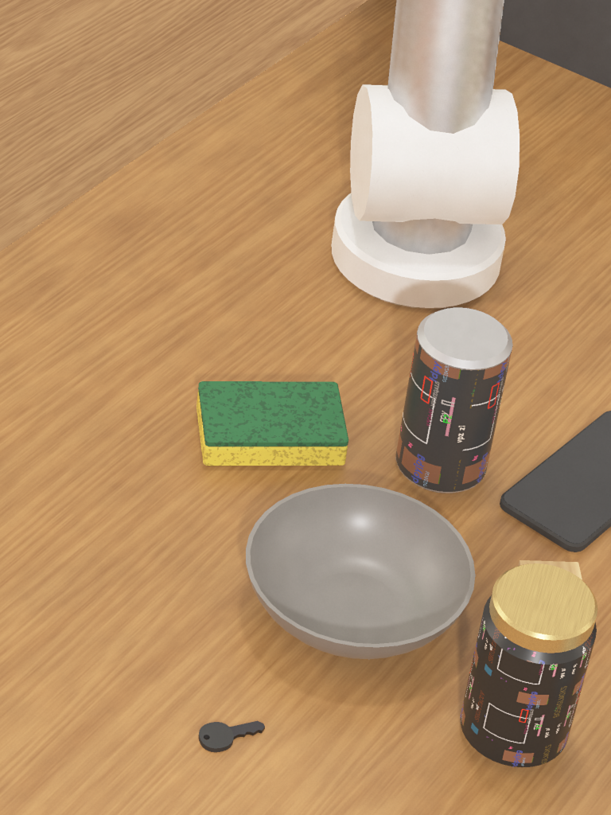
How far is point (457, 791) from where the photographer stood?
4.417 ft

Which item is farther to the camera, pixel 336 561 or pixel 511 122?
pixel 511 122

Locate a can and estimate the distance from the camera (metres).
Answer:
(453,399), 1.492 metres

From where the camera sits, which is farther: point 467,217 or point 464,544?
point 467,217

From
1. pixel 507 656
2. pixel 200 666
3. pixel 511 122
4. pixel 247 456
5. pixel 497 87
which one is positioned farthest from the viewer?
pixel 497 87

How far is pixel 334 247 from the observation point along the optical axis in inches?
68.49

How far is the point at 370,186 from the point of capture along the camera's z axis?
1.648 metres

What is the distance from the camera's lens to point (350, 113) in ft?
6.289

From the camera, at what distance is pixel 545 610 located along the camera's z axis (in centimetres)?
130.3

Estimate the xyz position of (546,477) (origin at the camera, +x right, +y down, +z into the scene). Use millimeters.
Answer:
(173, 50, 1564)

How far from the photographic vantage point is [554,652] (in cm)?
129.6

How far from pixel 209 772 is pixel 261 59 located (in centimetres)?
221.7

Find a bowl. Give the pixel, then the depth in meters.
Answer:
(359, 570), 1.479 meters

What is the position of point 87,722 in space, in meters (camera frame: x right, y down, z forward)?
(-0.135, 0.195, 1.358)

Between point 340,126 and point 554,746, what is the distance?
0.719m

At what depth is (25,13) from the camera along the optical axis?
3.448 m

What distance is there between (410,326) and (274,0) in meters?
1.963

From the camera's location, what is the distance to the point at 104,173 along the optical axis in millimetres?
3138

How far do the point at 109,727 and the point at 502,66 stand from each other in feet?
2.881
